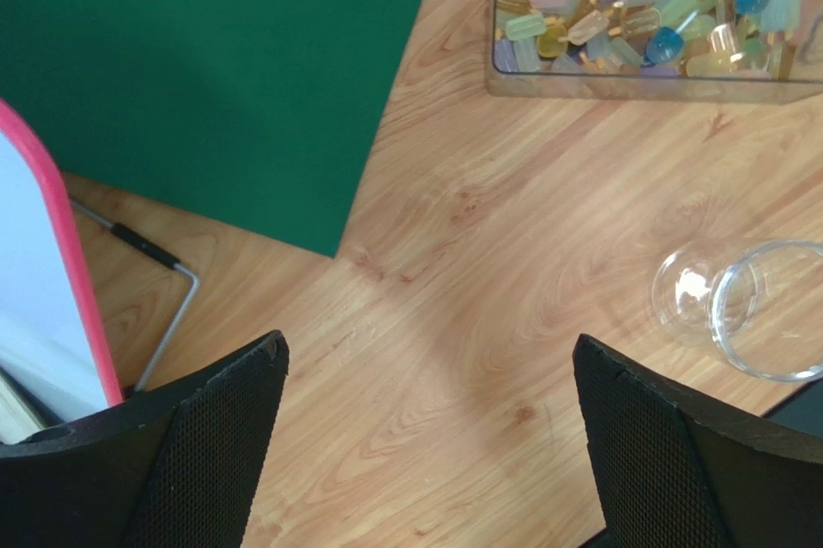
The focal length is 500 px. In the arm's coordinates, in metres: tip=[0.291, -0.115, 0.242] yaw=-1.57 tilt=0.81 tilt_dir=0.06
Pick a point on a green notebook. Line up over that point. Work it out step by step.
Green notebook: at (202, 101)
Where the gripper would land: (448, 282)
Offset right in the picture ≈ -0.176 m
Offset up in the picture ≈ 0.128 m
Picture right, in the arm's axes = (cos(yaw), sin(yaw)) = (cos(-1.57), sin(-1.57)) = (0.001, -1.000)
Picture up, in the arm's axes = (-sin(yaw), cos(yaw)) = (1.000, 0.001)
Move = offset right × picture right + offset up × picture up = -0.176 × (0.001, -1.000) + 0.128 × (1.000, 0.001) = (0.128, 0.176) m
Target = tip + move = (0.291, -0.115) + (0.128, 0.176) = (0.419, 0.061) m
Distance to move = √(0.128² + 0.176²) = 0.218 m
Lined up to begin with (within 0.02 m)? 0.218 ≥ 0.02, so no
